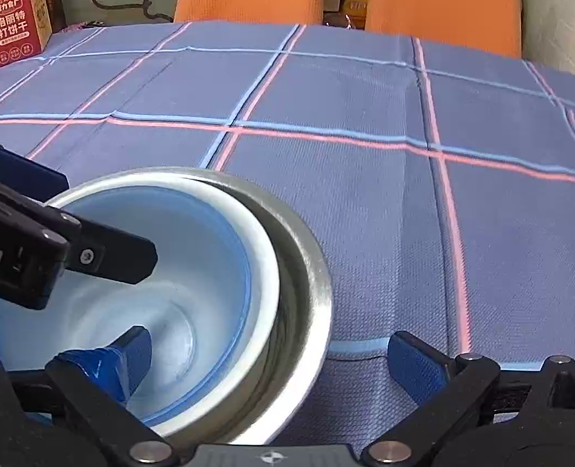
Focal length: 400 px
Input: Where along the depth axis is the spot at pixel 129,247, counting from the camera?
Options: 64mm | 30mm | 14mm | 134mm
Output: 134mm
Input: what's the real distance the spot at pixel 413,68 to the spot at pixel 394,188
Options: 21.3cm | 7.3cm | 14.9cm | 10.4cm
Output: 21.3cm
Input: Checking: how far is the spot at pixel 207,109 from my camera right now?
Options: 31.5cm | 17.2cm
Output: 31.5cm
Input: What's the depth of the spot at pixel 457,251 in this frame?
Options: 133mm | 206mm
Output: 206mm
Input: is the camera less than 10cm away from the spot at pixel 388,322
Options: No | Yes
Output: No
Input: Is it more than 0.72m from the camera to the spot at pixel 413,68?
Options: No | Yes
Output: No
